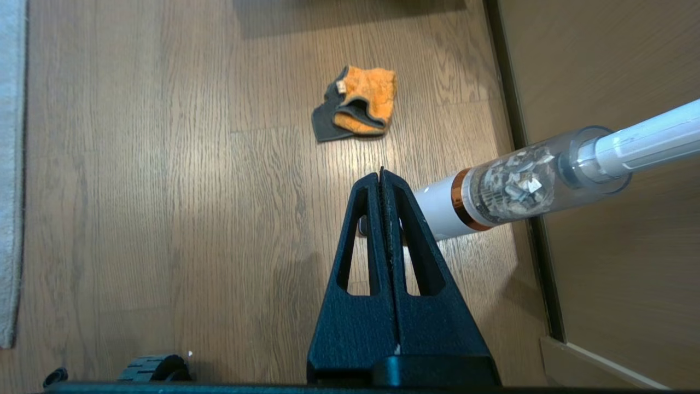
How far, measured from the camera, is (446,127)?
24.70 inches

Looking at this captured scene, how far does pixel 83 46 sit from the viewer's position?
0.68 m

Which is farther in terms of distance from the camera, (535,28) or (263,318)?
(263,318)

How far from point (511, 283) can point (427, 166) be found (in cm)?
24.5

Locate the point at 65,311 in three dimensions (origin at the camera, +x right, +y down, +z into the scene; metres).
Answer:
(-0.497, 0.203, 0.608)

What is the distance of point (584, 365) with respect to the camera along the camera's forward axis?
0.45m

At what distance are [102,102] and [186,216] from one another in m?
0.29

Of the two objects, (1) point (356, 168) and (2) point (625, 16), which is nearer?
(2) point (625, 16)

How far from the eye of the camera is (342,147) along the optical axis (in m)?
0.63

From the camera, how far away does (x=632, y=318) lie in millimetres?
375

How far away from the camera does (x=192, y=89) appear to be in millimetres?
660

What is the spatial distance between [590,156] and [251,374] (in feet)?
1.85

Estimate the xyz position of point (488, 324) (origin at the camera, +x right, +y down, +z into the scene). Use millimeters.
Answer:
(232, 211, 569)

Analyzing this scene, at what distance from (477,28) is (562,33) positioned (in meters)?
0.25

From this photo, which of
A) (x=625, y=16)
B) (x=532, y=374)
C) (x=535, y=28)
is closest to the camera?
(x=625, y=16)

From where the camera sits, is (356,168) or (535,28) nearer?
(535,28)

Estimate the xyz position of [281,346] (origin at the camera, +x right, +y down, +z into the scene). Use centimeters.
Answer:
(-11.0, 25.0, 57.9)

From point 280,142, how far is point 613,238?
51.4 cm

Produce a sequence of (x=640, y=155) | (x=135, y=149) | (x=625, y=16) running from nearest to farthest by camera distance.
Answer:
(x=640, y=155) < (x=625, y=16) < (x=135, y=149)

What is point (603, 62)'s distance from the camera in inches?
14.87

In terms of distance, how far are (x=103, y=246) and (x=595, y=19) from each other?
0.81m

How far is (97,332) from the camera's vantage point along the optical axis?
600mm

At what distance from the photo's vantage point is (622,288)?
1.269 ft
